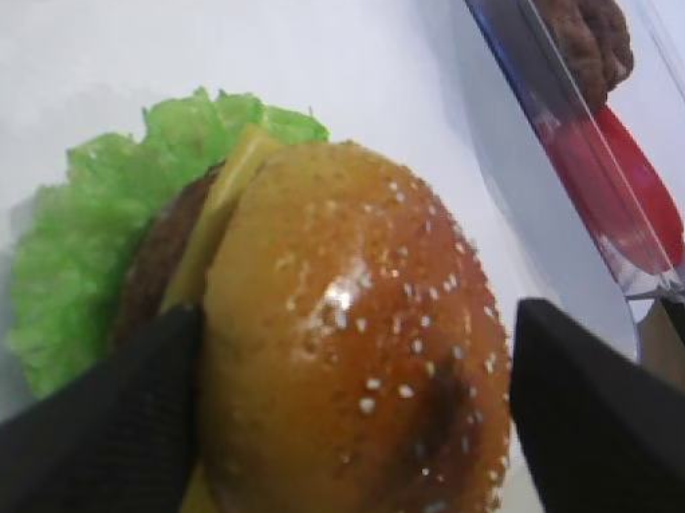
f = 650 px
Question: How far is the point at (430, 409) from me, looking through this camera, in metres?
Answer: 0.106 m

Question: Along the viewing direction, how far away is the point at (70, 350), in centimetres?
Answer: 14.0 cm

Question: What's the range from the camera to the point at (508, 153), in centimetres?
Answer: 28.9 cm

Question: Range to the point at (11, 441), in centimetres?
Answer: 7.4 cm

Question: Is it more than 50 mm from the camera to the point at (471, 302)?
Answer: yes

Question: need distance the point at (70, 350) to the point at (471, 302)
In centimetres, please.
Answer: 8.3 cm

